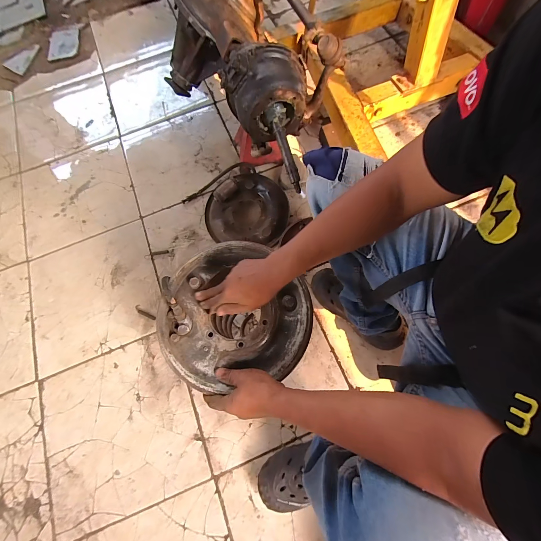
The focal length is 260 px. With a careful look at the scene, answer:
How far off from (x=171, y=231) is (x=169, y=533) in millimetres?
806

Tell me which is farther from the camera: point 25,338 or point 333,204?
point 25,338

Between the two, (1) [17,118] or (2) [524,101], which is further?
(1) [17,118]

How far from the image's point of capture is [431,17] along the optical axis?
0.68 metres

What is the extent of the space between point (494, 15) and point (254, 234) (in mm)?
1199

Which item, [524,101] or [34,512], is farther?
[34,512]

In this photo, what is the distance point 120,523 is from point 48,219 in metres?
0.94

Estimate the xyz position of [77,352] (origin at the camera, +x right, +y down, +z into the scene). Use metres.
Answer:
(-0.560, 0.239, 0.766)

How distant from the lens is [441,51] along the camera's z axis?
74.3 centimetres

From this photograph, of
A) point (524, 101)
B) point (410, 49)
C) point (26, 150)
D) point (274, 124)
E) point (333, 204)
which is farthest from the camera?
point (26, 150)

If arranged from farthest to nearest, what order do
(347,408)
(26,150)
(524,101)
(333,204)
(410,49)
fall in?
(26,150) → (410,49) → (333,204) → (347,408) → (524,101)

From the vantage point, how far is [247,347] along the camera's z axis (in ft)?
1.51

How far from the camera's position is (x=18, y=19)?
49.77 inches

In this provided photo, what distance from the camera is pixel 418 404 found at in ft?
0.98

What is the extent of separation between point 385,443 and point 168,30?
1.79 metres

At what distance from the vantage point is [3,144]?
1.03 m

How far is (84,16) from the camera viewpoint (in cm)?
124.8

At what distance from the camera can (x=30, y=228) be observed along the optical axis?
91.4cm

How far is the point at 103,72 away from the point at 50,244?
0.81 metres

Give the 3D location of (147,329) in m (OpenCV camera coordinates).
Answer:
(-0.365, 0.175, 0.781)

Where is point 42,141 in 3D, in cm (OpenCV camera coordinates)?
(-90.0, -50.9, 104.4)

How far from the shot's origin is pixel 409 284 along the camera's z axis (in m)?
0.44

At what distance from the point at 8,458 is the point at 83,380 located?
0.809ft
